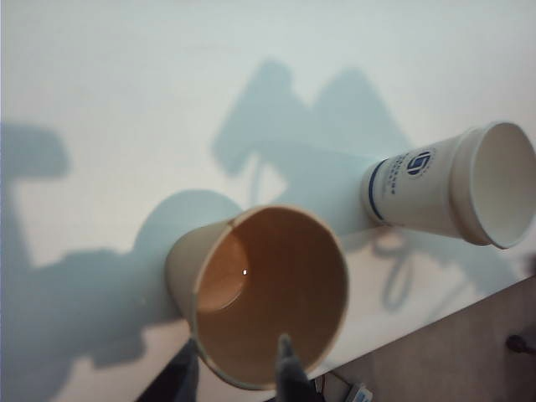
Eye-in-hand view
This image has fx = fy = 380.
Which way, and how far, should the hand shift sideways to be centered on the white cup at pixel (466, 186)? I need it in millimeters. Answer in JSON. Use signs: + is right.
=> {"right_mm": 115}
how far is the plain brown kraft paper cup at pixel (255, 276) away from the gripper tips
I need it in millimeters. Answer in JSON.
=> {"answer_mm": 146}
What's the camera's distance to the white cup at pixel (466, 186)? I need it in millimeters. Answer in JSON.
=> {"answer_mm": 215}
